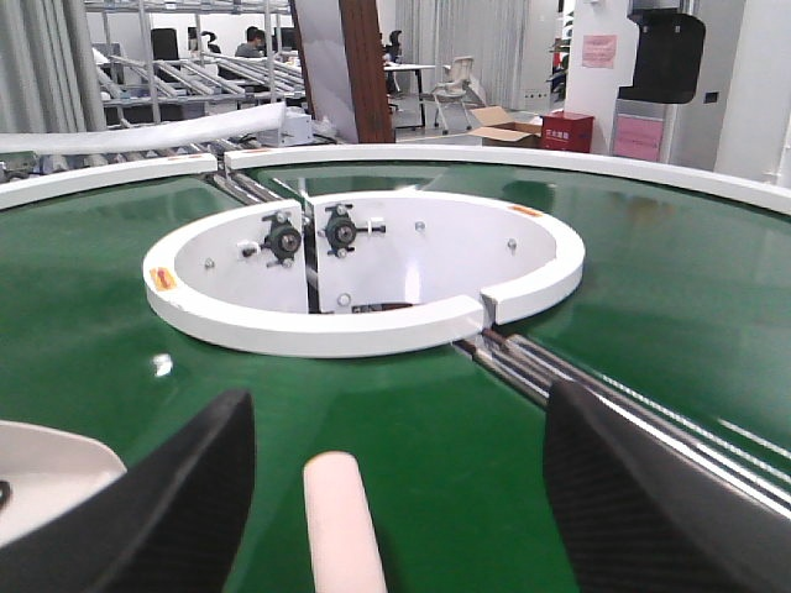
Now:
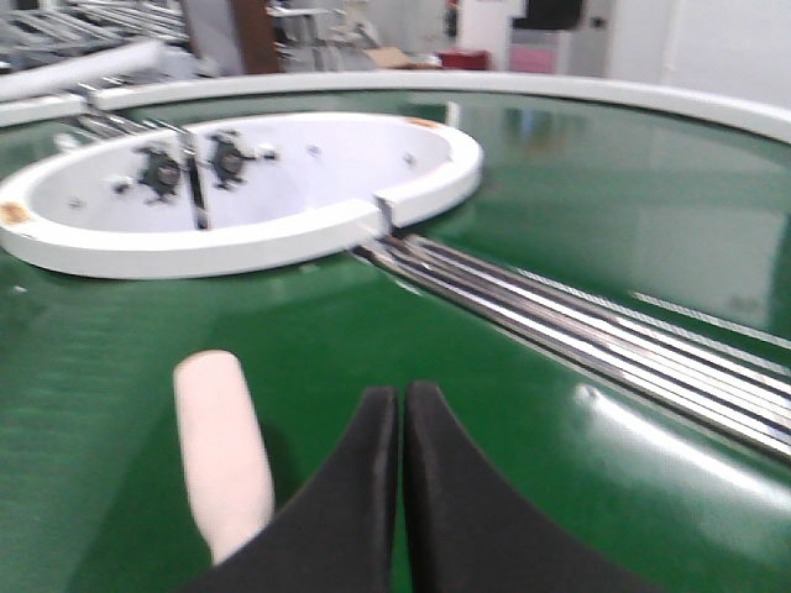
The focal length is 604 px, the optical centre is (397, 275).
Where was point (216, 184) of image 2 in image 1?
[329, 251]
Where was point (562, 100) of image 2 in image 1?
[669, 189]
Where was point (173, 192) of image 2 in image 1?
[292, 257]
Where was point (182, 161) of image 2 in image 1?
[301, 228]
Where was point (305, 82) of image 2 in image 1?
[414, 152]
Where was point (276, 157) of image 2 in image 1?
[385, 230]
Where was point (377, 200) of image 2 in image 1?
[482, 298]
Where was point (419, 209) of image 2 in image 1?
[522, 308]
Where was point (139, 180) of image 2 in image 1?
[262, 245]
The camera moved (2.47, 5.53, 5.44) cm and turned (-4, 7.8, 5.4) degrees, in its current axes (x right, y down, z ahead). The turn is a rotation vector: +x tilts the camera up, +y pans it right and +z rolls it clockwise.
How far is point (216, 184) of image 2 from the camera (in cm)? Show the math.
In image 1: (329, 251)
Lens distortion: small
Corrected for the turn = (329, 251) rotated by (4, -7.8, -5.4) degrees = (239, 218)
Disparity in y = 218 - 184 = 34 px
Pixels from centre = 218 - 275 = -57 px
Depth = (focal length · move down - pixels from centre · move ahead) / disparity = (604 · 5.53 - (-57) · 5.44) / 34 = (3340.12 - (-310.08)) / 34 = 3650.2 / 34 = 107.4 cm
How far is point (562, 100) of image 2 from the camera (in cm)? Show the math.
In image 1: (669, 189)
Lens distortion: small
Corrected for the turn = (669, 189) rotated by (4, -7.8, -5.4) degrees = (568, 130)
Disparity in y = 130 - 100 = 30 px
Pixels from centre = 130 - 275 = -145 px
Depth = (focal length · move down - pixels from centre · move ahead) / disparity = (604 · 5.53 - (-145) · 5.44) / 30 = (3340.12 - (-788.8)) / 30 = 4128.92 / 30 = 137.6 cm
